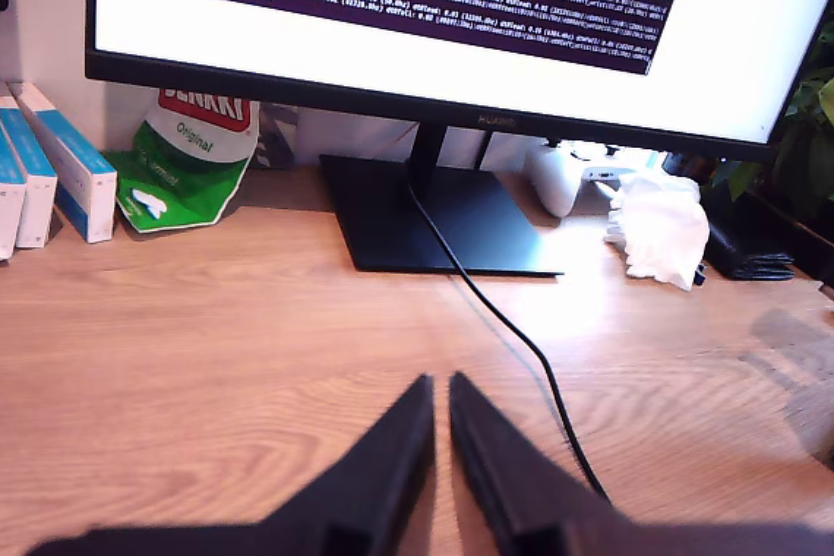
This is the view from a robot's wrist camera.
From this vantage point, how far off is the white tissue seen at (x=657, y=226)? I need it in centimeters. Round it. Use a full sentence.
The white tissue seen at (x=657, y=226) sits 62 cm from the camera.
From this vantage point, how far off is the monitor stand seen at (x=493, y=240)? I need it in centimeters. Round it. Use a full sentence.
The monitor stand seen at (x=493, y=240) sits 58 cm from the camera.
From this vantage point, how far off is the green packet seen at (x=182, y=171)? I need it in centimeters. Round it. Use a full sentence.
The green packet seen at (x=182, y=171) sits 52 cm from the camera.
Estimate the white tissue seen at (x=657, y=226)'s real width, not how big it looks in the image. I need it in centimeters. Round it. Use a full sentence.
Side to side, the width of the white tissue seen at (x=657, y=226) is about 9 cm.
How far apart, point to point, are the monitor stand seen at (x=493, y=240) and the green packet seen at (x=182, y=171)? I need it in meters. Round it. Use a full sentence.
Going straight from the monitor stand seen at (x=493, y=240) to the green packet seen at (x=182, y=171) covers 0.26 m.
